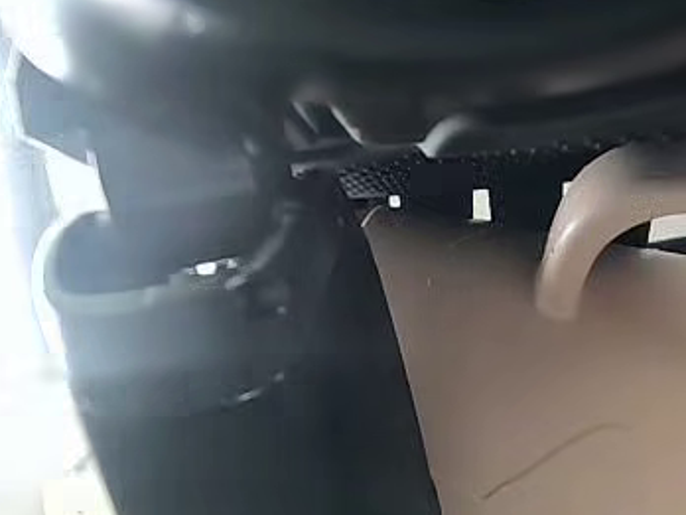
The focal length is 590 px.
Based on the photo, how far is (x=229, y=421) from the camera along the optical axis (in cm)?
6.3

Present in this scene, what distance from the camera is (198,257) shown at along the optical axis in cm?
6.5

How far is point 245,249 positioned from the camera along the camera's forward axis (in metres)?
0.064

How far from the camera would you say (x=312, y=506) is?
6.5 centimetres

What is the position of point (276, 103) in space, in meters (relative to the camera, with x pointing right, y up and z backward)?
(-0.006, 0.014, -0.060)

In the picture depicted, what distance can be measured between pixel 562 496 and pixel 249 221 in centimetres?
6.2

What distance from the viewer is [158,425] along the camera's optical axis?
6.3cm

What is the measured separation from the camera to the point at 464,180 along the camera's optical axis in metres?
0.100

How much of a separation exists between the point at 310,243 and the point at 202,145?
1.4cm

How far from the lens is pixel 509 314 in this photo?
0.302 ft

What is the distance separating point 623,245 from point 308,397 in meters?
0.062

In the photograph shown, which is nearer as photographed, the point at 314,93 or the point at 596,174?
the point at 314,93

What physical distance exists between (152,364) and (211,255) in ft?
0.041

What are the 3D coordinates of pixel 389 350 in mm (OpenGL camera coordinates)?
(6, -11, -73)

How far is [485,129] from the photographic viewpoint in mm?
57

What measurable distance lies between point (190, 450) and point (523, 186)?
2.67 inches

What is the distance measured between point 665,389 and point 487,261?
0.114 feet

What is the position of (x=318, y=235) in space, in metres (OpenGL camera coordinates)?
(-0.002, 0.002, -0.066)

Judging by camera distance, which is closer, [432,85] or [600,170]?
[432,85]

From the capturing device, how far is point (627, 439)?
8.3cm
